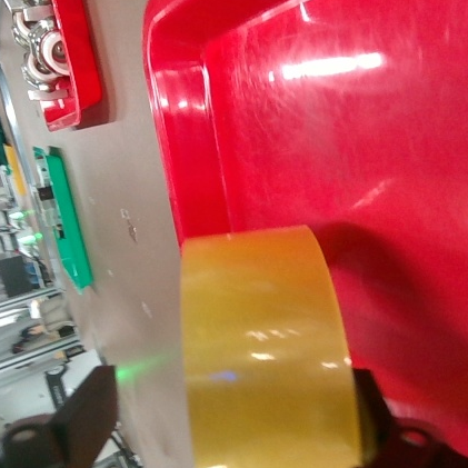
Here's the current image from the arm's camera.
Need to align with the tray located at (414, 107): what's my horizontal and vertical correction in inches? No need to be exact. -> right 2 in / up 4 in
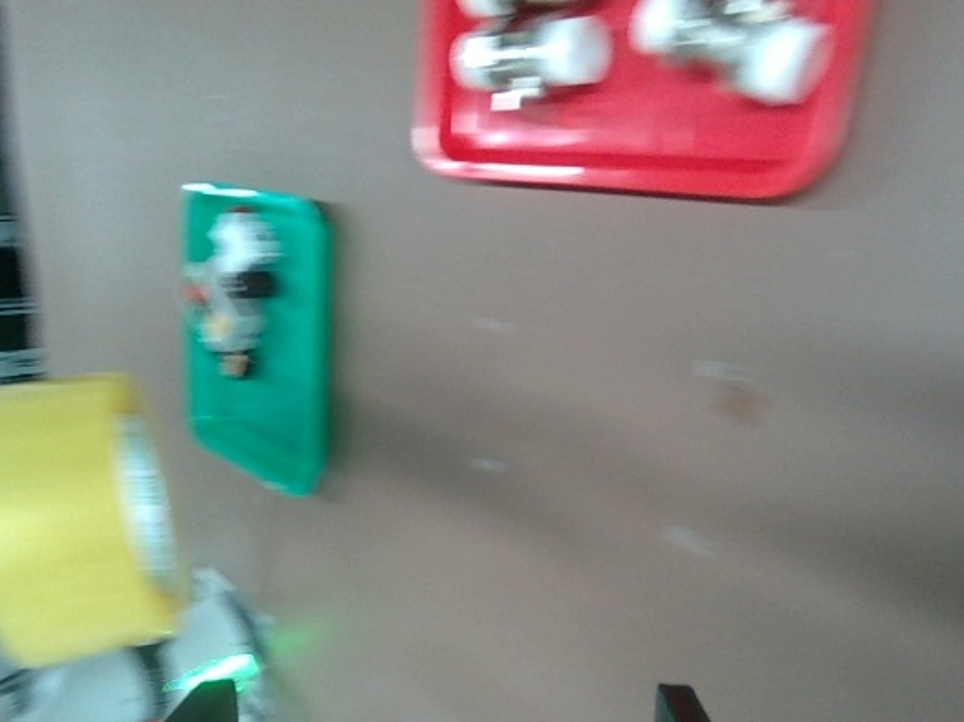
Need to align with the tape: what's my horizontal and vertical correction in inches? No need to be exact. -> left 6 in / up 1 in
